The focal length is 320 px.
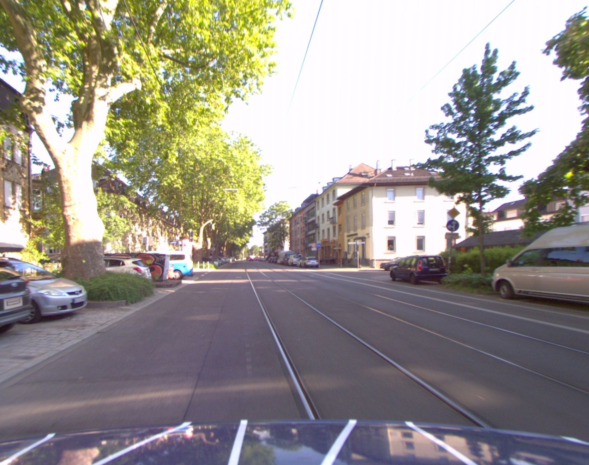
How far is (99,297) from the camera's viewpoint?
30.0 feet

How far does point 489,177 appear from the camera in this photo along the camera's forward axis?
14929mm

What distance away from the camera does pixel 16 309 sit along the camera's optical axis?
17.2 feet

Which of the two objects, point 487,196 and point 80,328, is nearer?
point 80,328

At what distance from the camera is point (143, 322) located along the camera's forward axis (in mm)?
8039

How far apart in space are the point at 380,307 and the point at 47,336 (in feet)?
29.3

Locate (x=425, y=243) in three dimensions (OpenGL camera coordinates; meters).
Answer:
(14.63, -1.51, -40.31)

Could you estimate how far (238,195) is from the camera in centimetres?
3743

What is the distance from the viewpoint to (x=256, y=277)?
2388 centimetres

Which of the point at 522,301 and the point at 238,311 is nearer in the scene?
the point at 238,311

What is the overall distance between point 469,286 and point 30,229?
98.7ft

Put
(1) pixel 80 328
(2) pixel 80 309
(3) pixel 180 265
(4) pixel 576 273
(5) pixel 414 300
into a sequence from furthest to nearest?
(3) pixel 180 265 > (5) pixel 414 300 > (4) pixel 576 273 > (2) pixel 80 309 > (1) pixel 80 328

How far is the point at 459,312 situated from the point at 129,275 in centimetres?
1096

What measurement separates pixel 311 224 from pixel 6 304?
6997cm

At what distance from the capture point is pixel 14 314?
5.32 metres

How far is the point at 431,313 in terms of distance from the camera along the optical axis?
365 inches

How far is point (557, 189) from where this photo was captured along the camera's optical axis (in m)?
16.7

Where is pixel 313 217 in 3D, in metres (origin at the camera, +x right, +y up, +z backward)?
(3.38, 3.03, -72.40)

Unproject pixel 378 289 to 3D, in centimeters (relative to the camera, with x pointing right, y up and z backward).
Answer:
(376, -271, -1560)

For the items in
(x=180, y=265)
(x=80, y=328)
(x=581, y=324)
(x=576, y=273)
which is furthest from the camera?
(x=180, y=265)

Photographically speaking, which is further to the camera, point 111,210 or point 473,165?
point 111,210

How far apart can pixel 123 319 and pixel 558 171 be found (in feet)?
59.6

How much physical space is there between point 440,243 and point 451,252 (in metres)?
17.2
